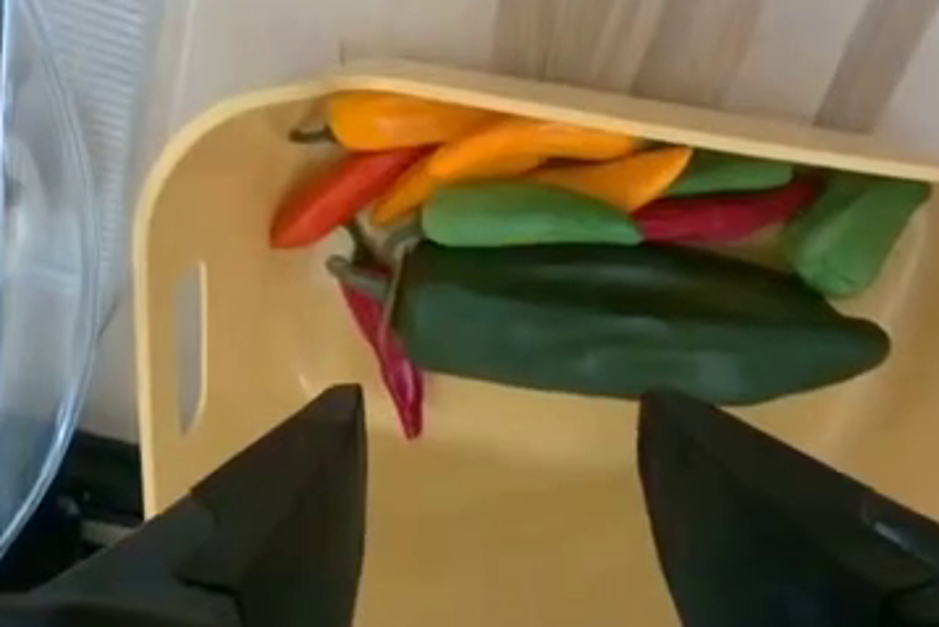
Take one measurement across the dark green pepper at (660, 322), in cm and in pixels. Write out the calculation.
True size ~ 12.3 cm
Opposite edges: (397, 307), (884, 335)
Size in pixels = sqrt((884 - 397)**2 + (335 - 307)**2) = 488 px
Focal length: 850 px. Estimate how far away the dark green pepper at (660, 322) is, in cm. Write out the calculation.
Depth = focal length * true size / size in pixels = 850 * 12.3 / 488 = 21.4 cm
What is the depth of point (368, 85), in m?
0.17
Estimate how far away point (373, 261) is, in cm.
24.1
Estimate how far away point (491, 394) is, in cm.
26.5
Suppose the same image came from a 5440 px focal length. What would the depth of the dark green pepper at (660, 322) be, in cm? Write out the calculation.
Depth = focal length * true size / size in pixels = 5440 * 12.3 / 488 = 137.1 cm
